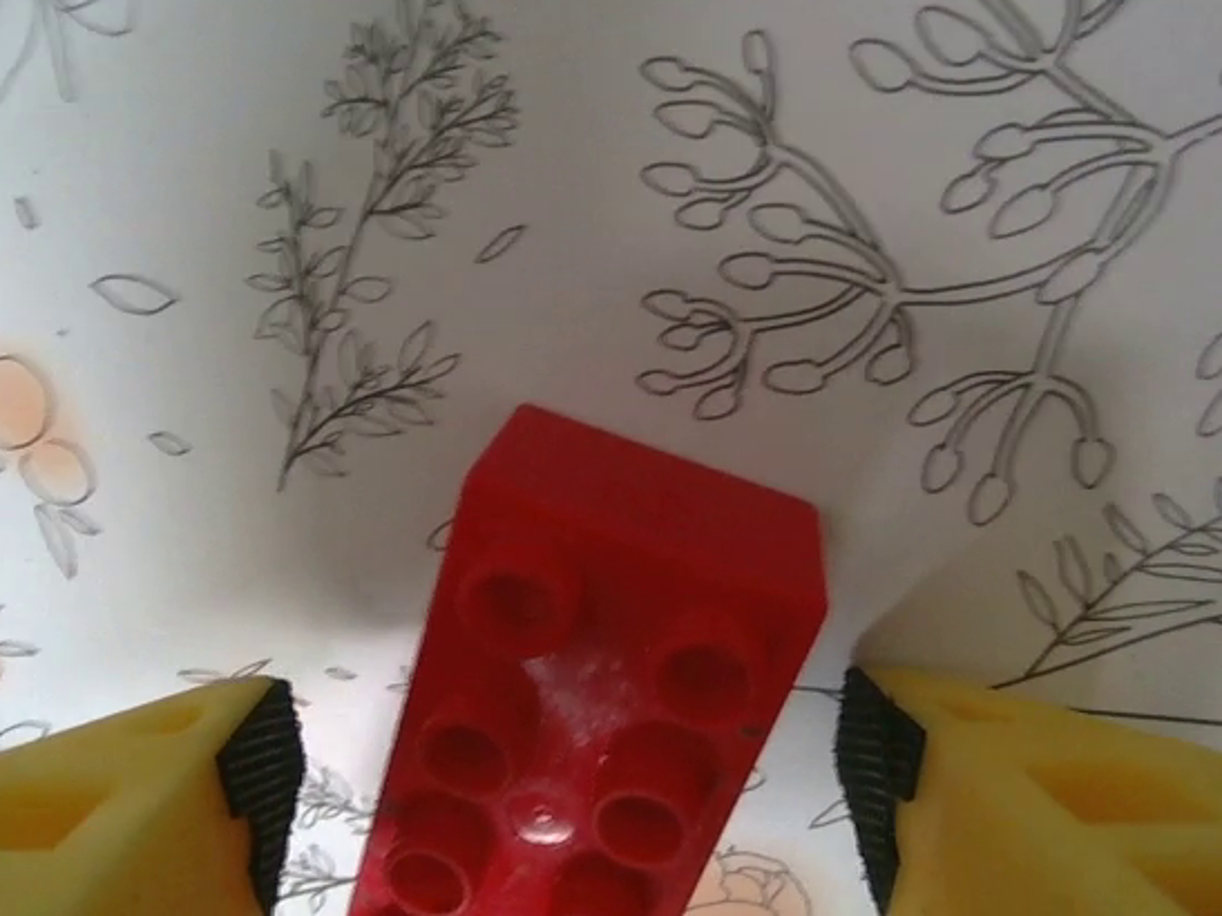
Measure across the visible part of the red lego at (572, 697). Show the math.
Actual size ≈ 3.2 cm
Endpoints: (418, 654), (760, 749)
Size in pixels = sqrt((760 - 418)^2 + (749 - 654)^2) = 355 px
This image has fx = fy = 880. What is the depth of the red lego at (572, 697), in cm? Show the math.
Depth = focal length * actual size / size in pixels = 880 * 3.2 / 355 = 7.9 cm
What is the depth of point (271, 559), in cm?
10.3
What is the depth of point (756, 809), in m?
0.099
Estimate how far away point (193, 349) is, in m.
0.096
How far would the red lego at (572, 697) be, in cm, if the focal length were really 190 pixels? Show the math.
Depth = focal length * actual size / size in pixels = 190 * 3.2 / 355 = 1.7 cm
